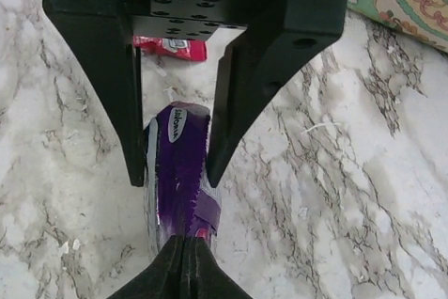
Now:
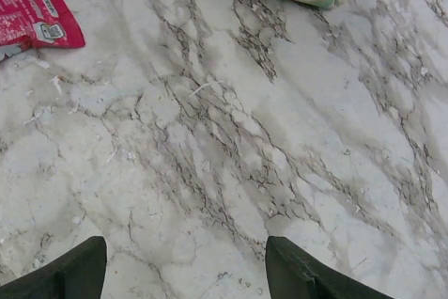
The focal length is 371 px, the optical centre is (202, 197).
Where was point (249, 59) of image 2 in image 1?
[372, 105]
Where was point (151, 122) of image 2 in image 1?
[256, 153]
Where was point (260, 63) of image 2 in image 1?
[384, 112]
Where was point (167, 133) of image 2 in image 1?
[270, 168]
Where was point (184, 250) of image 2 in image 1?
[261, 296]
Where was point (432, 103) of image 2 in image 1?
out of view
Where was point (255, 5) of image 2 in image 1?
[392, 47]
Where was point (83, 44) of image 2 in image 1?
[204, 59]
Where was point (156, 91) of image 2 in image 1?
[267, 121]
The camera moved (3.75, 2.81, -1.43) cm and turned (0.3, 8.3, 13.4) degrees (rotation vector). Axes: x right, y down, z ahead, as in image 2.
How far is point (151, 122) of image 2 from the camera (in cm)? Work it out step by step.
Match in image 1: (256, 153)
Lens distortion: small
With the camera's turn undone = (256, 153) rotated by (-0.3, -8.3, -13.4) degrees = (191, 150)
Disparity in x = 191 − 151 = 40 px
Pixels from centre = 191 − 202 = -11 px
Depth = (focal length × move right − pixels from centre × move ahead) / disparity = (371 × 3.75 − (-11) × (-1.43)) / 40 = (1391.25 − 15.73) / 40 = 1375.52 / 40 = 34.4 cm
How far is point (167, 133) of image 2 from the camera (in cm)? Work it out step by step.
Match in image 1: (270, 168)
Lens distortion: small
With the camera's turn undone = (270, 168) rotated by (-0.3, -8.3, -13.4) degrees = (208, 162)
Disparity in x = 208 − 167 = 41 px
Pixels from centre = 208 − 202 = 6 px
Depth = (focal length × move right − pixels from centre × move ahead) / disparity = (371 × 3.75 − 6 × (-1.43)) / 41 = (1391.25 − (-8.58)) / 41 = 1399.83 / 41 = 34.1 cm
